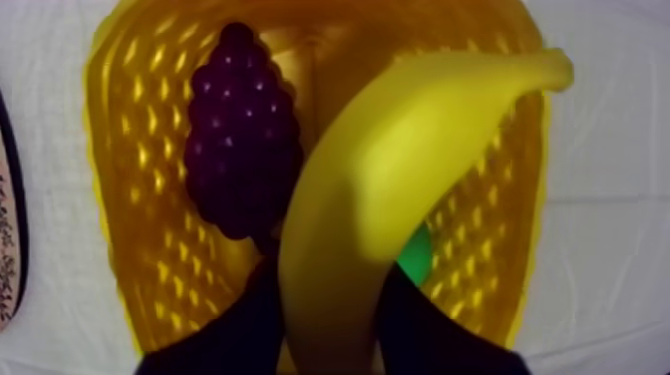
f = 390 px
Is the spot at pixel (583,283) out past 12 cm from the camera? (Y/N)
Y
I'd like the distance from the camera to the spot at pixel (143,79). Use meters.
0.141 m
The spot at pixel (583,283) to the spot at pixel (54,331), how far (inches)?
18.1 in
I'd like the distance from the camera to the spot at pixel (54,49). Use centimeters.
19.0 cm
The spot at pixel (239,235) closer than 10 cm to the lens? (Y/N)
N
